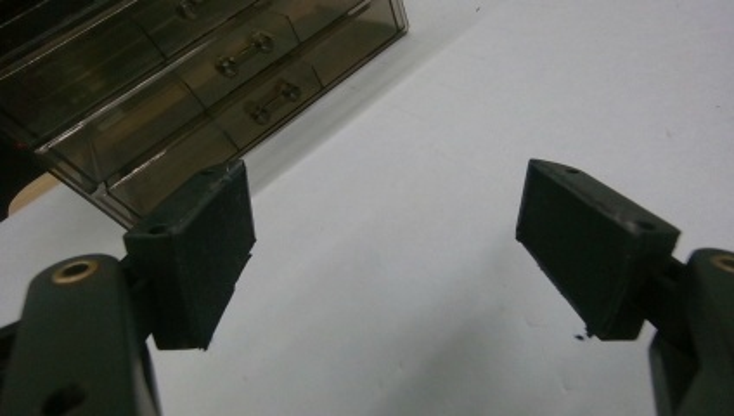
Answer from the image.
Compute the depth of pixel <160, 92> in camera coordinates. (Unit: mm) Estimated at 203 mm.
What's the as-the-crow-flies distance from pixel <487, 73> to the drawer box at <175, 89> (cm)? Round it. 18 cm
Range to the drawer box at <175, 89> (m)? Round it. 0.21 m from the camera.
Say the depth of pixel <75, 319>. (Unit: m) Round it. The camera is 0.06 m from pixel <75, 319>.
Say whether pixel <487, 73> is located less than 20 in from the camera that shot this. yes
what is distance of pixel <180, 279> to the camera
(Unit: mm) 73 mm, roughly.
